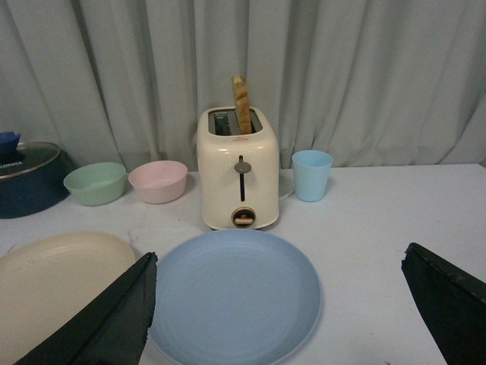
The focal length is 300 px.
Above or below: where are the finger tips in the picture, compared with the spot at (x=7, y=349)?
above

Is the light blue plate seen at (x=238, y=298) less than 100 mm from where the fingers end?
nope

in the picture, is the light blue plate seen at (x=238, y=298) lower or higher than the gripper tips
lower

